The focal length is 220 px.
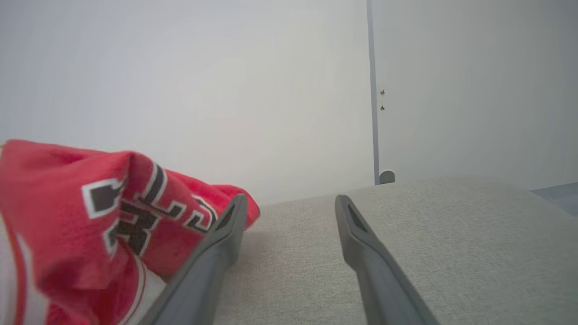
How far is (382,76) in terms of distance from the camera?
20.55 inches

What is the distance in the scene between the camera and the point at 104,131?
0.52m

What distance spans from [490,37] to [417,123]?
24.8 cm

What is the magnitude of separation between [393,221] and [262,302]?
0.20 metres

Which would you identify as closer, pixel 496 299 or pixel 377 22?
pixel 496 299

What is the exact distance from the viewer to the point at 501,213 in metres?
0.27

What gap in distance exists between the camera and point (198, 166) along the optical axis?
1.855 ft

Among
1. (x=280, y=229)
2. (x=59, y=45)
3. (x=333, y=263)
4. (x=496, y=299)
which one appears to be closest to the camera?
(x=496, y=299)

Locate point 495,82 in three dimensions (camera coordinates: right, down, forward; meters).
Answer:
(0.515, -0.242, 0.535)

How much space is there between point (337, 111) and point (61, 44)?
626 millimetres

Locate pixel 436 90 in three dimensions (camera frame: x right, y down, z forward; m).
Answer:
(0.363, -0.219, 0.538)

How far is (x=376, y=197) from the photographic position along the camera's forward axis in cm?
36.4

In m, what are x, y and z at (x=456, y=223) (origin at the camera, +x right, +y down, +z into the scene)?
(0.206, 0.054, 0.269)

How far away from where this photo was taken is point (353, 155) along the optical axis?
576mm

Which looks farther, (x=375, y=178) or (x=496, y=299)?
(x=375, y=178)

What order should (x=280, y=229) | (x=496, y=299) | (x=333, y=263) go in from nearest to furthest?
(x=496, y=299)
(x=333, y=263)
(x=280, y=229)

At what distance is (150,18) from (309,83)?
357 mm

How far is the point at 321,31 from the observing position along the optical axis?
0.47m

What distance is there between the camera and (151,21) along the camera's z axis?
1.466 ft

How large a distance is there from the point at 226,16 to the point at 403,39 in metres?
0.39

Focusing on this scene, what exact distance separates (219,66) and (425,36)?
46.8cm

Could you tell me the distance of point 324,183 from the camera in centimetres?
60.0
